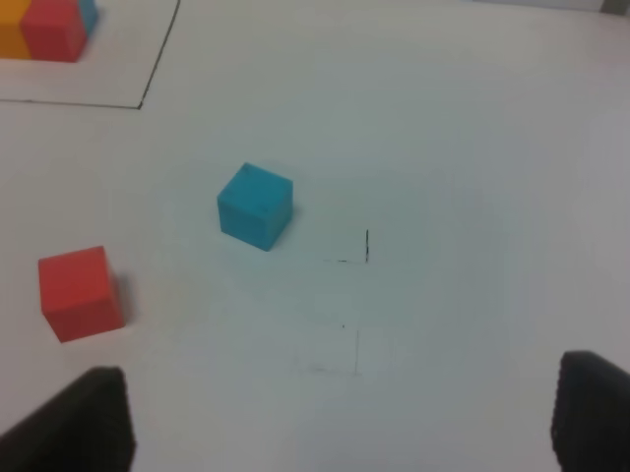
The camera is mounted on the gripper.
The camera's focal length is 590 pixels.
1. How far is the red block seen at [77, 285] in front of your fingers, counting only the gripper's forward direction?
About 23.1 centimetres.
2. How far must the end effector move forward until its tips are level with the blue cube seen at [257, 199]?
That'd be 30.0 centimetres.
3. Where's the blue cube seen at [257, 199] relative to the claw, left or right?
From what I can see, left.
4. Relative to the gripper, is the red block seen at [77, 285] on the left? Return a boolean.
true
